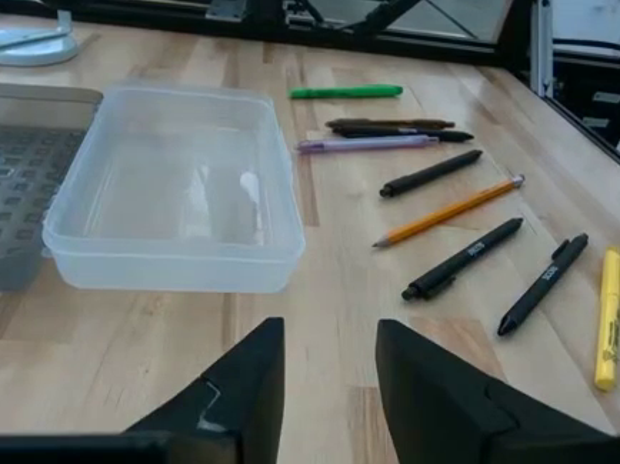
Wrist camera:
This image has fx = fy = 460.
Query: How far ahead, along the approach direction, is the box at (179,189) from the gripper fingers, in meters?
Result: 0.244 meters.
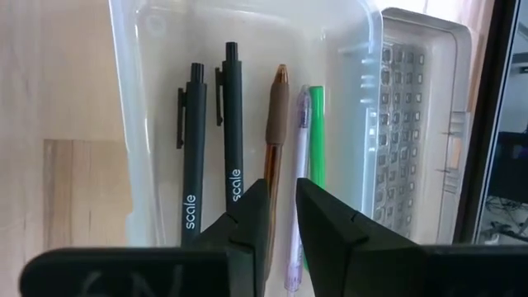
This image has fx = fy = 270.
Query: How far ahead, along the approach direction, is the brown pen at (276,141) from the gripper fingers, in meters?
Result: 0.055 meters.
